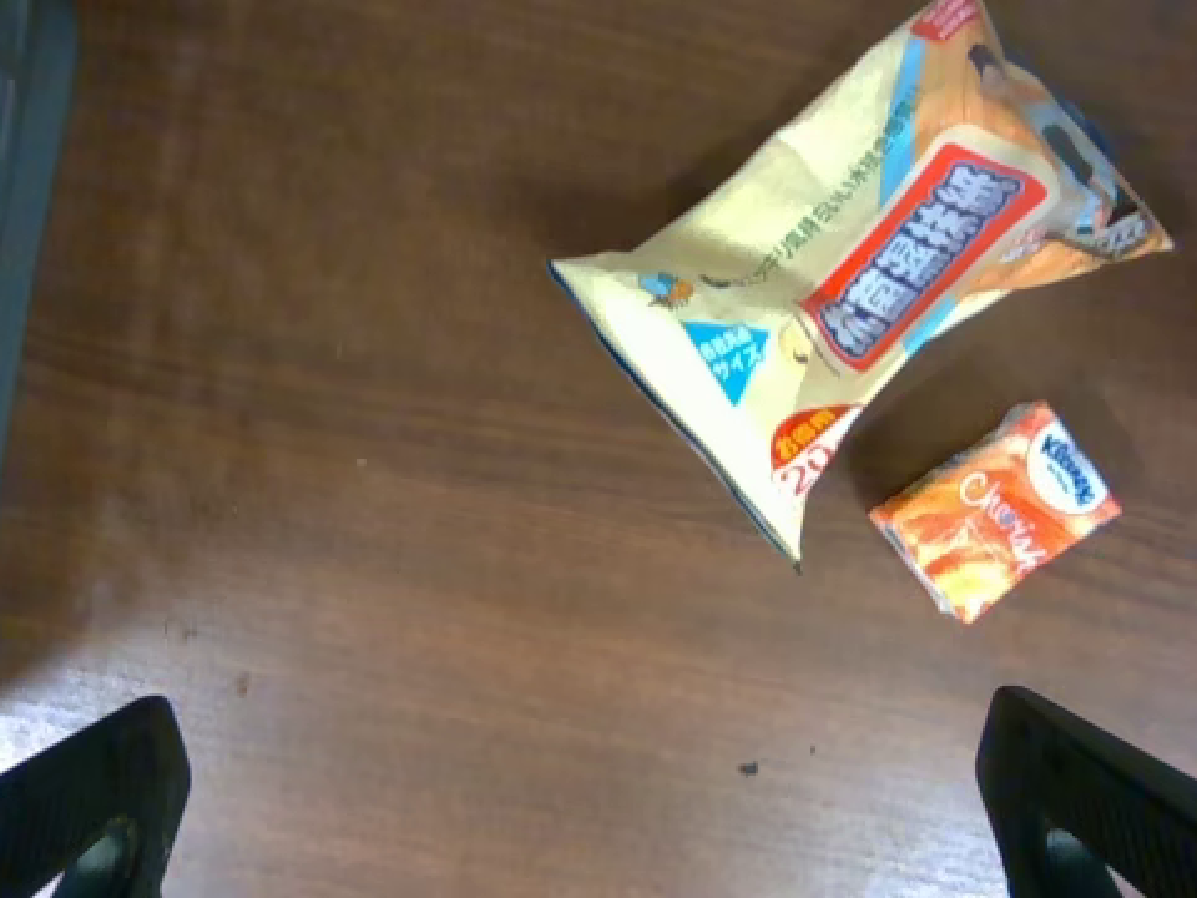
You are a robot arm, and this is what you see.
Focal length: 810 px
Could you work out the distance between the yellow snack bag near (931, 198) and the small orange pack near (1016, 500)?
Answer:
~114 millimetres
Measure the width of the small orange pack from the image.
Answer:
~50 millimetres
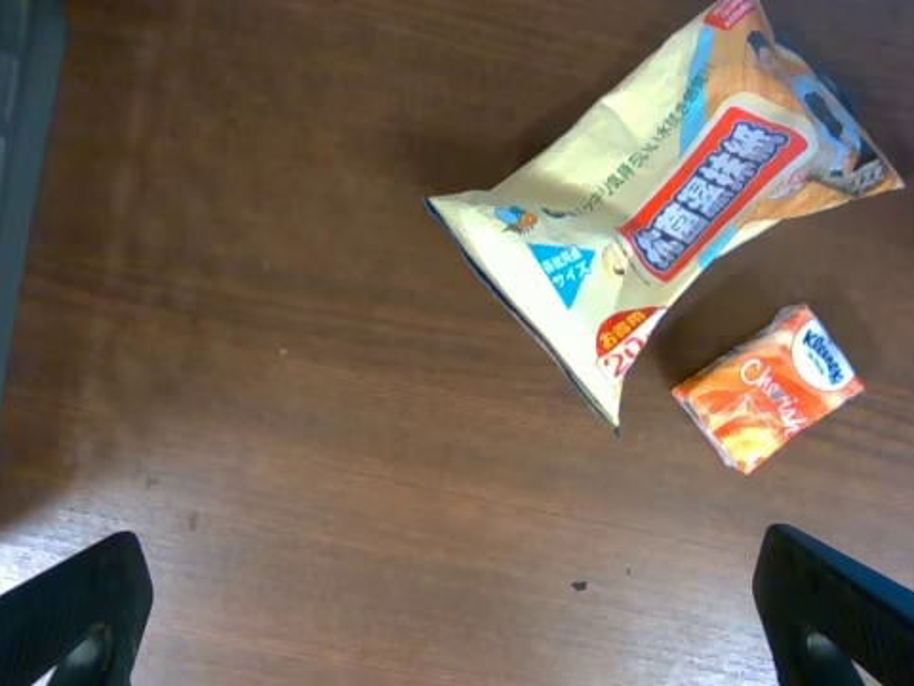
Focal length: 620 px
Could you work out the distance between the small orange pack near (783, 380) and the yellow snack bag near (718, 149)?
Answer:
~114 millimetres
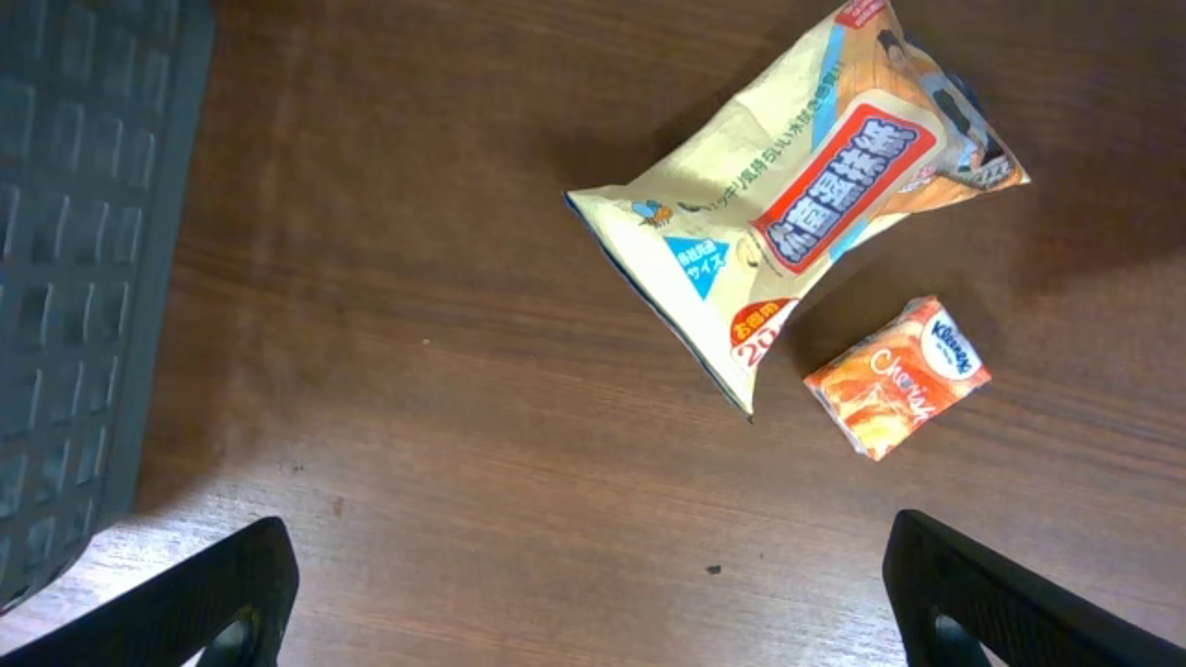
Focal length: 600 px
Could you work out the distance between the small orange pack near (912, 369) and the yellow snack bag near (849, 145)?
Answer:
~114 millimetres
